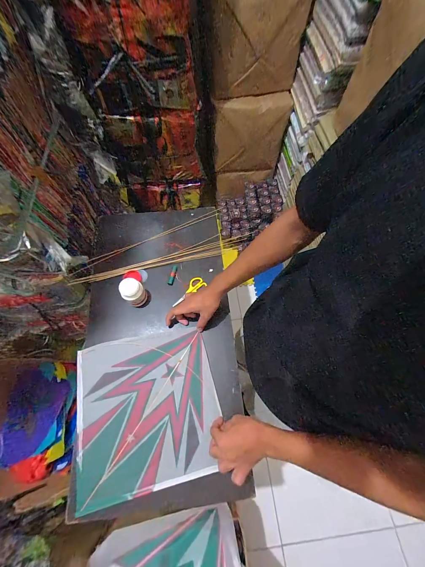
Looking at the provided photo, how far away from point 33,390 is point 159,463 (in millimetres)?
875

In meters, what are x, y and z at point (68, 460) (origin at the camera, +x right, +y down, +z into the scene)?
(-0.623, 0.767, 1.019)

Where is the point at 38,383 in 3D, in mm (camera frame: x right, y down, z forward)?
(-794, 456, 1074)

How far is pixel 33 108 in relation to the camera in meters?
0.71

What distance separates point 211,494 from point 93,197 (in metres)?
1.11

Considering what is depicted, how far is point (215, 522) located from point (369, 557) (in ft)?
2.85

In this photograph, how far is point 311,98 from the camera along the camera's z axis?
3.137 feet

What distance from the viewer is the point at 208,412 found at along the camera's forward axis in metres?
0.57

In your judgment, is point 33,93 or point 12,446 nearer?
point 33,93

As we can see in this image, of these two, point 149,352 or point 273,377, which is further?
point 149,352

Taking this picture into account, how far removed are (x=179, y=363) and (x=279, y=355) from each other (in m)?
0.27

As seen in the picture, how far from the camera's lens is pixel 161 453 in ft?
1.76

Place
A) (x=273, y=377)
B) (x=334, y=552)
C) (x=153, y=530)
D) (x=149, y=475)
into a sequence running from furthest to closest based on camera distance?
(x=334, y=552)
(x=153, y=530)
(x=149, y=475)
(x=273, y=377)

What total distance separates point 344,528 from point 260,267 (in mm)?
1355

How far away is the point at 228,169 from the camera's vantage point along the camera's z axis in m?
1.38

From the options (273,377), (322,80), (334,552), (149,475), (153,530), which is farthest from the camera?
(334,552)

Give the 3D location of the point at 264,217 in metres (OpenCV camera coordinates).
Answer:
(0.312, -0.399, 1.426)

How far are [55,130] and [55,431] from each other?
1169 millimetres

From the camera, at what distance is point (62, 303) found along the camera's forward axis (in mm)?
860

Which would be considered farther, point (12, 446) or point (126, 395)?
point (12, 446)

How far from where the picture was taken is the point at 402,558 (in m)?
1.01

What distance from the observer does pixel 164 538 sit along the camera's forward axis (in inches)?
26.94

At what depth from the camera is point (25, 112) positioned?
67.5 centimetres
